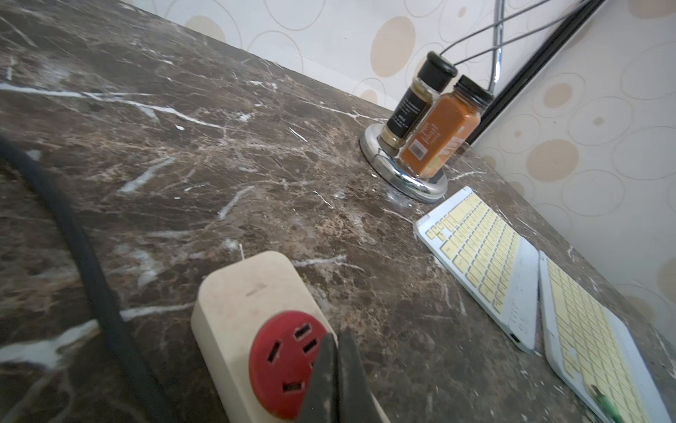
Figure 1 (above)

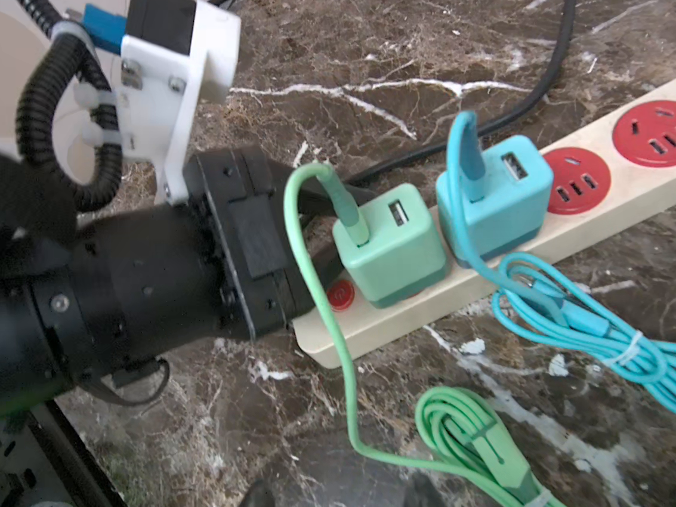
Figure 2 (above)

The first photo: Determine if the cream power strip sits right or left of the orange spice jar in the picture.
left

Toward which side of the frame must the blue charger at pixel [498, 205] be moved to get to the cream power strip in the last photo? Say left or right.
right

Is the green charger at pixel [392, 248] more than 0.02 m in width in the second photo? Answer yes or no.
yes

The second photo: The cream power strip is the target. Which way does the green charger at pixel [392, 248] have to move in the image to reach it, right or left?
right

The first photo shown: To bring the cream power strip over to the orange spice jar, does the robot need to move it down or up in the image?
up

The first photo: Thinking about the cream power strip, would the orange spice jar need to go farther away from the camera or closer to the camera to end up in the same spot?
closer

